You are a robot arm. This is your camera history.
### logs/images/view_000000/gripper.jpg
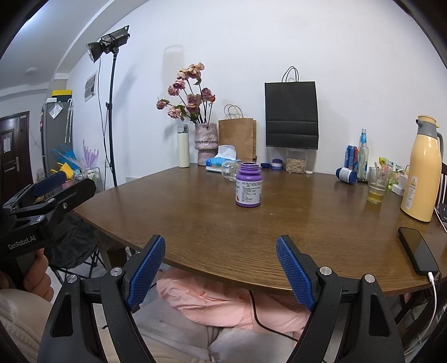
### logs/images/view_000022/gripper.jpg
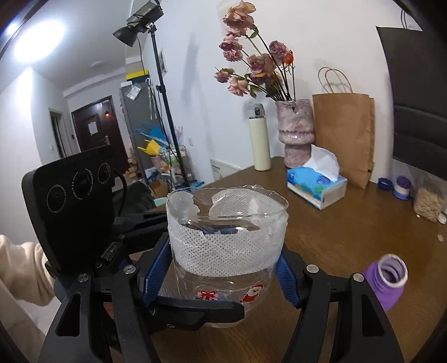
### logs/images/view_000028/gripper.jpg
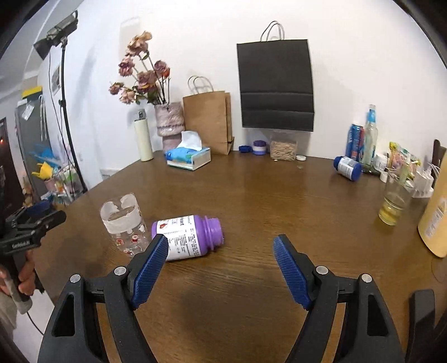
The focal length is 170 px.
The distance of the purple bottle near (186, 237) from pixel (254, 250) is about 0.113 m.
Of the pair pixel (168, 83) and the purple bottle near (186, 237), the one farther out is pixel (168, 83).
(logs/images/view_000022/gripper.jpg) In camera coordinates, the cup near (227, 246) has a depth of 0.080 m.
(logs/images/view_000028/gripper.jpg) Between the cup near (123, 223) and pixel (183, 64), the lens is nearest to the cup near (123, 223).
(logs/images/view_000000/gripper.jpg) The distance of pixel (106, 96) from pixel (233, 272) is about 1.961 m.
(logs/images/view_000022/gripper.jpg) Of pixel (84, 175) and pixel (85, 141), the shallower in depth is pixel (84, 175).
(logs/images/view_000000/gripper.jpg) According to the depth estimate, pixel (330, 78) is 0.636 m from the camera.
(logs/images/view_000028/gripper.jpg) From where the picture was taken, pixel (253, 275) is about 0.222 m away.
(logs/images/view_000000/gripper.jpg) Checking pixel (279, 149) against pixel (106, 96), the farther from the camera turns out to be pixel (106, 96).
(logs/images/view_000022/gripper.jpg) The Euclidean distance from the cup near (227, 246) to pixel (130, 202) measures 1.135 m.
